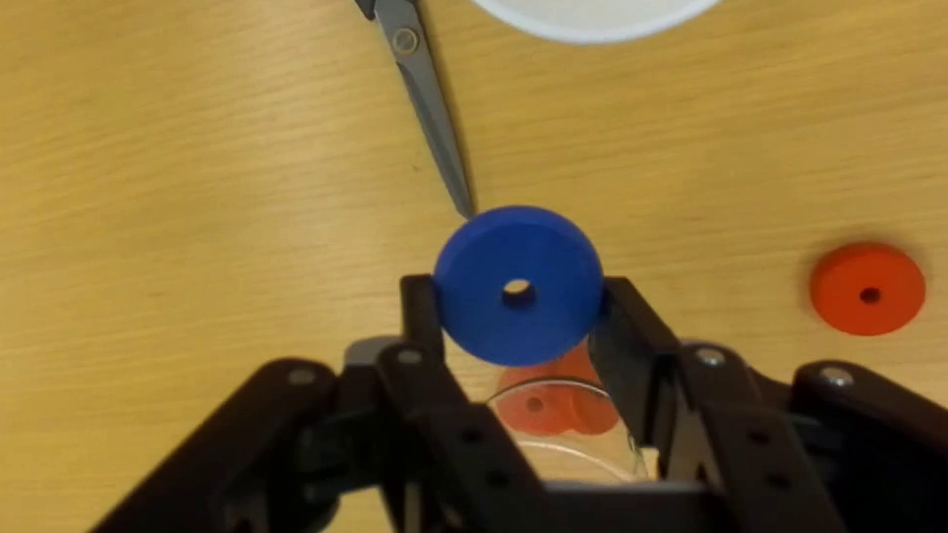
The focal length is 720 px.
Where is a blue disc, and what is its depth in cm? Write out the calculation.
Position in the image: (516, 263)
Edge pixels: (438, 286), (602, 286)
Size in pixels = 602 - 438 = 164 px
Real size ~ 3.5 cm
Distance = focal length * real size / size in pixels = 720 * 3.5 / 164 = 15.4 cm
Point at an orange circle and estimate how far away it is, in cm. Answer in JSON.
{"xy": [866, 277], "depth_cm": 27.2}
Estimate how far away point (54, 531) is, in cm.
49.2
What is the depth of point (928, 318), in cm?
28.1
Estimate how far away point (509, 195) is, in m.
0.311
